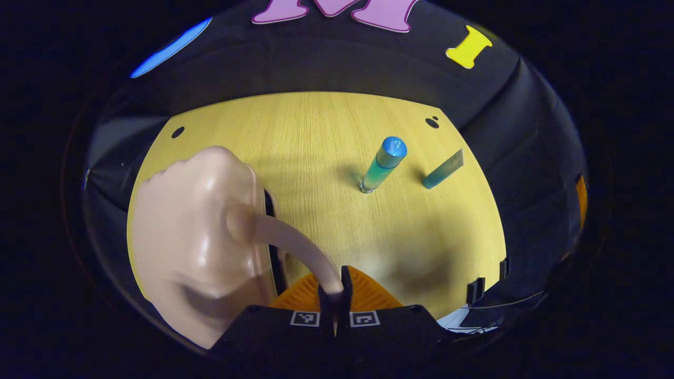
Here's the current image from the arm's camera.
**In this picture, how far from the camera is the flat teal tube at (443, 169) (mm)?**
Around 291 millimetres.

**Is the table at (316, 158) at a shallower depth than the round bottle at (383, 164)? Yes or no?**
No.

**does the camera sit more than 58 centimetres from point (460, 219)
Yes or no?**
No.

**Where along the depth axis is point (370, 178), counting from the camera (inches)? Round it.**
Around 11 inches.

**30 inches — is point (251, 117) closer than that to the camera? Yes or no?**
Yes.

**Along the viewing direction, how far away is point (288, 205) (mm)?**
Around 290 millimetres.

